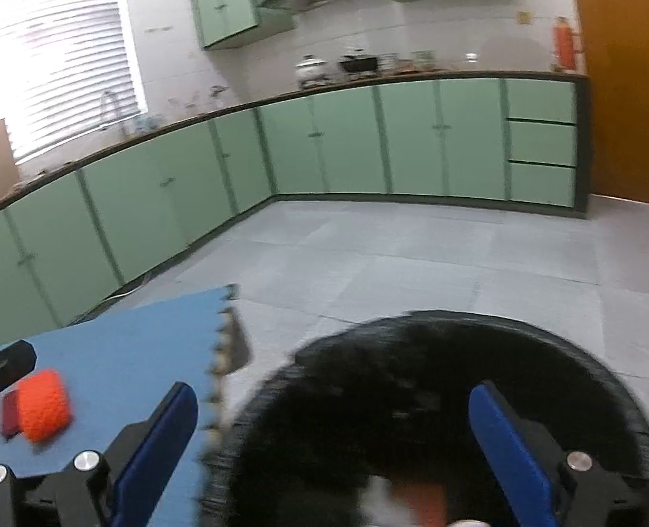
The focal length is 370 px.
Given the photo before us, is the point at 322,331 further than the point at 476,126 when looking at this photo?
No

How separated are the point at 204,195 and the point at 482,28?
2022 millimetres

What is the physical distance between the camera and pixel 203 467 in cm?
22.4

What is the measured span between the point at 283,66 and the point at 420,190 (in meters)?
1.581

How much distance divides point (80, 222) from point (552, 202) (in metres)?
2.373

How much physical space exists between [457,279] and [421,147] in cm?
91.7

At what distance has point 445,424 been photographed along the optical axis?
32.9cm

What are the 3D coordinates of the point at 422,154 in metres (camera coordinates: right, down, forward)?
(0.540, -0.610, 1.908)

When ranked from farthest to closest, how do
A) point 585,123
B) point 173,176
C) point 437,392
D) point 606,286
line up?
point 173,176 > point 585,123 > point 606,286 > point 437,392

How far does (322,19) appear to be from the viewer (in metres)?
2.252

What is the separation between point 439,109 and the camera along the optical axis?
1.726 meters

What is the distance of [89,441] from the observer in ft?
0.884

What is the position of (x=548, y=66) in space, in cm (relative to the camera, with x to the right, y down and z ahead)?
(132.7, -122.9, 164.8)

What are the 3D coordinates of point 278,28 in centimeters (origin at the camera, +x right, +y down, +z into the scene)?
(-35.7, -177.4, 230.7)

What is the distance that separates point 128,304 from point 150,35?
192.3 cm

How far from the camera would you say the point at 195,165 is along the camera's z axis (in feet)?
6.620

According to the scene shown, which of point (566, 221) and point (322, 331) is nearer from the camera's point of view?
point (322, 331)

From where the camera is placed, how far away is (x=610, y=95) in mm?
1493

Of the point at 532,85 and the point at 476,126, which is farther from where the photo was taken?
the point at 476,126

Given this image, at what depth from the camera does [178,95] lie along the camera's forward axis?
2.337m

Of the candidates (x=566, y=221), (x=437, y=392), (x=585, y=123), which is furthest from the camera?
(x=566, y=221)

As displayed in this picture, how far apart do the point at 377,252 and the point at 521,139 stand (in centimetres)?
94.9

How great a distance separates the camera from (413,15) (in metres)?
1.929
